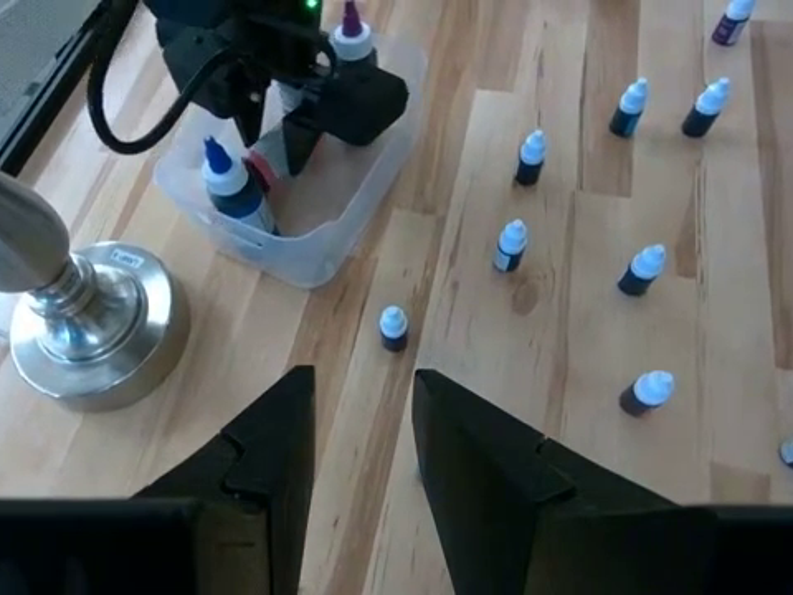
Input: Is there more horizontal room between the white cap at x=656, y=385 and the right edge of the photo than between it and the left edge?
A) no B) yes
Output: A) no
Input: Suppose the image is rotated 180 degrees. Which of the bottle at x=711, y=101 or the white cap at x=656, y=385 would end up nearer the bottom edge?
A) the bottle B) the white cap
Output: A) the bottle
